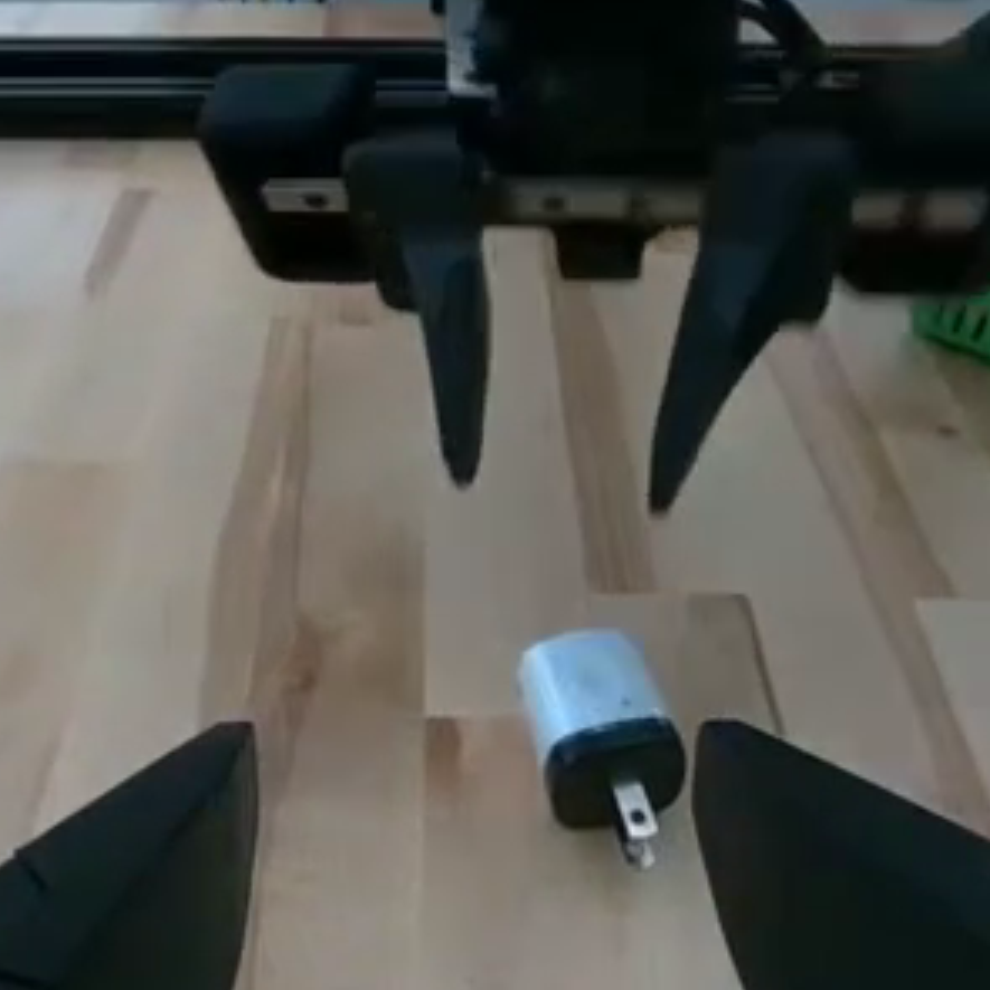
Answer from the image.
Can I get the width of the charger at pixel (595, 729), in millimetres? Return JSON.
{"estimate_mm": 29}
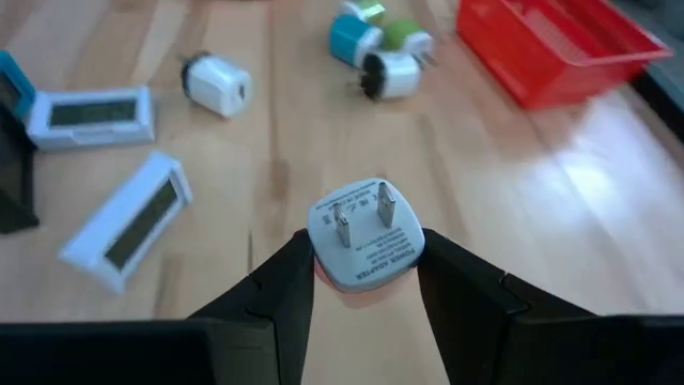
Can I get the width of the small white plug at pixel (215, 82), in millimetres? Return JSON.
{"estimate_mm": 33}
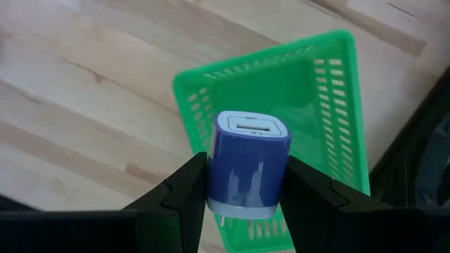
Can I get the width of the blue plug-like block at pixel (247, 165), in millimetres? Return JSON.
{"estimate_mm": 29}
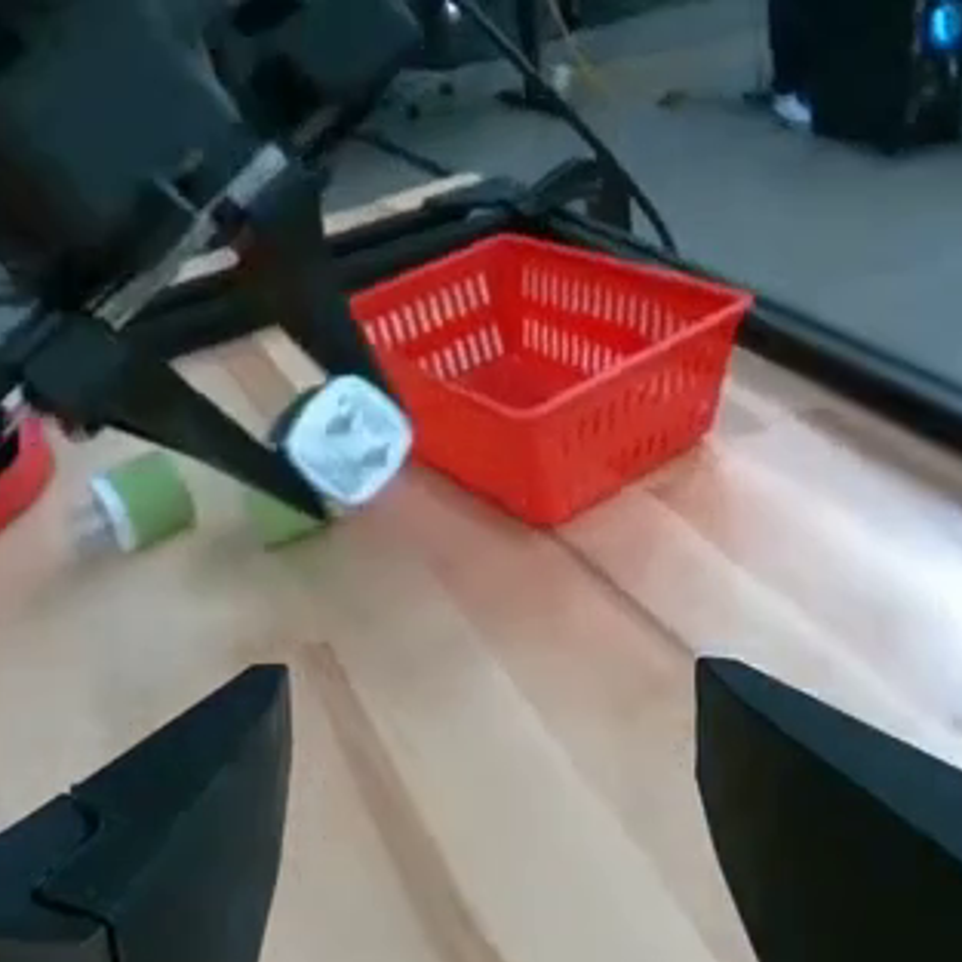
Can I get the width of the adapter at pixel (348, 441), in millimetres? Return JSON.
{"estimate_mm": 31}
